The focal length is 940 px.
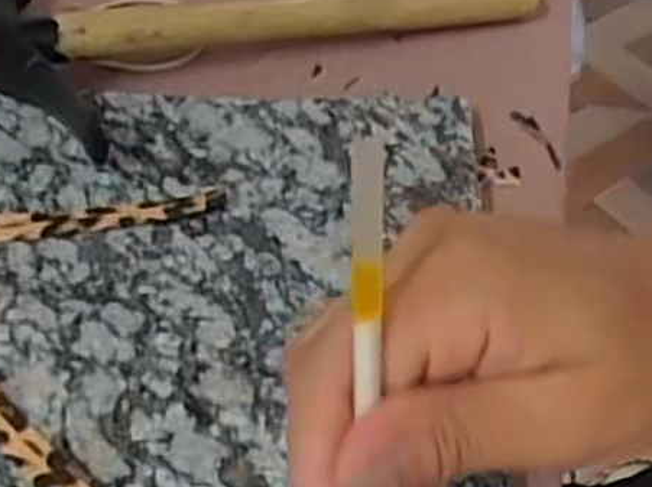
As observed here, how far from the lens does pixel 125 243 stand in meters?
0.329

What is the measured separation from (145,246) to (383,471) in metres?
0.164

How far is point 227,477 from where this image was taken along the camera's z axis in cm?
27.0

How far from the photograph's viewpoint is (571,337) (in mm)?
198

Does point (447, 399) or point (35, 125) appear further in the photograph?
point (35, 125)

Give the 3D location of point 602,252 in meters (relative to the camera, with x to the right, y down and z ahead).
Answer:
(0.064, 0.002, 0.215)

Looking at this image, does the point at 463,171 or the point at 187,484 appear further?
the point at 463,171

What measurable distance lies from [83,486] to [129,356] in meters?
0.047

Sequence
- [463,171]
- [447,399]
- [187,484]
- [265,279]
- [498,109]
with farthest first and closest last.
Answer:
[498,109] → [463,171] → [265,279] → [187,484] → [447,399]

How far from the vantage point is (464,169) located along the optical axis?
0.350 m

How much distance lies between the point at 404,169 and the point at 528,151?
0.058 m

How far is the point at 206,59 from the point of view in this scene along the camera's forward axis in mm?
402

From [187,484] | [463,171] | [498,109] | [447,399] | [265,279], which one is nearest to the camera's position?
[447,399]

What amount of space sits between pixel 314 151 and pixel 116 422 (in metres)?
0.130

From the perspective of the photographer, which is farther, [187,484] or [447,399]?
[187,484]

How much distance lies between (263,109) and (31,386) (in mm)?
143

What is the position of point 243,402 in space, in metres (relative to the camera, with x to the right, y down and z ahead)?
(-0.025, 0.049, 0.286)

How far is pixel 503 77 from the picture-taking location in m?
0.412

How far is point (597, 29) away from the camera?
1.525 m

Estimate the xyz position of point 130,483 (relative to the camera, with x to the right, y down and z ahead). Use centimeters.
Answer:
(-5.6, 6.9, 26.9)

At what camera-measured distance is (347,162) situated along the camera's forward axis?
35.3 centimetres

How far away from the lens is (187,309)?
0.310 metres

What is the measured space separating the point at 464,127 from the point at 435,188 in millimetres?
34
